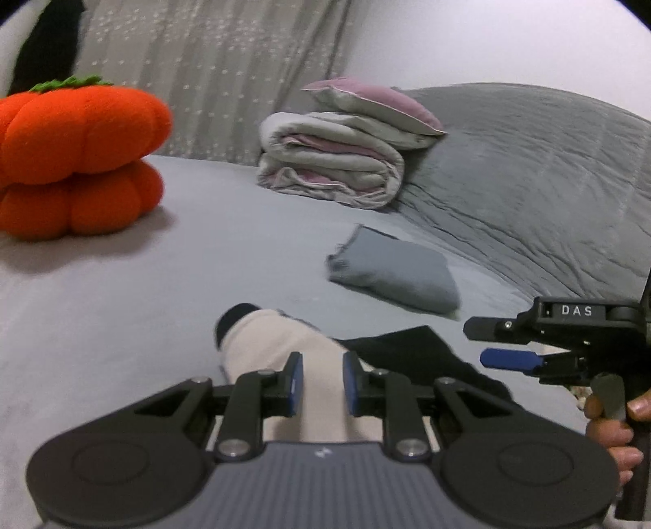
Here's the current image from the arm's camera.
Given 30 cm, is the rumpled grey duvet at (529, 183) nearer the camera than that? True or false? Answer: False.
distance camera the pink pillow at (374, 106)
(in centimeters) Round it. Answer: 89
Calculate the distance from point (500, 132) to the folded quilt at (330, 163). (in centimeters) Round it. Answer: 59
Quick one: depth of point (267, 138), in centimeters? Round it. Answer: 88
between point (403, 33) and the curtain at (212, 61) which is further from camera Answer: curtain at (212, 61)
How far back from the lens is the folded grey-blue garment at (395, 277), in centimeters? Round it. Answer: 42
